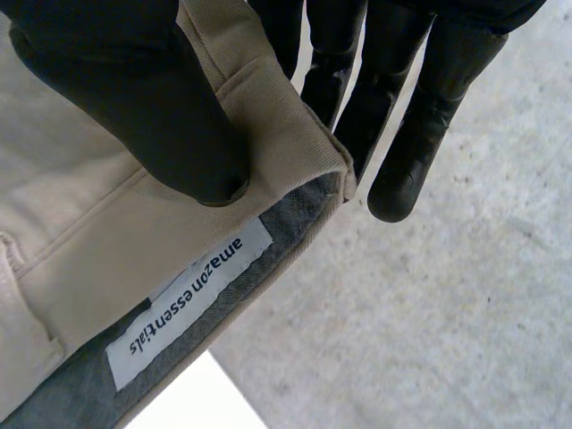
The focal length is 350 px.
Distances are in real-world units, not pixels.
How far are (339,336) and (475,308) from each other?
0.766 ft

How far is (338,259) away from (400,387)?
239 millimetres

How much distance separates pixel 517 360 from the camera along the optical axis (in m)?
0.54

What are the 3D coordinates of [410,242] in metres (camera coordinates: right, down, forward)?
(0.225, 0.055, 0.620)

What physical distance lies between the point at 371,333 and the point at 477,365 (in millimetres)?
170

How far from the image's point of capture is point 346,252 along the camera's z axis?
0.66 meters

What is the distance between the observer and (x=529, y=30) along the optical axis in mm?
601

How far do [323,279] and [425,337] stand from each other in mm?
198

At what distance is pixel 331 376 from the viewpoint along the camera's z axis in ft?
2.07

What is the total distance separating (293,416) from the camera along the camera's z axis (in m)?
0.64

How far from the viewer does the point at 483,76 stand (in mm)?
616

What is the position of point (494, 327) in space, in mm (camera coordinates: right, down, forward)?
(339, 186, 559)

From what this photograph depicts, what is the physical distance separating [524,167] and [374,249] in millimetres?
279

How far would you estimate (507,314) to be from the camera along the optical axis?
0.56 metres

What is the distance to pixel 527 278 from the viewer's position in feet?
1.81

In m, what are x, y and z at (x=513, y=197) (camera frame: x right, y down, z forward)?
(0.380, -0.024, 0.576)

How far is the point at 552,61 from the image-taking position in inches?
22.98

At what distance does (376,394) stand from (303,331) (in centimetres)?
16.4
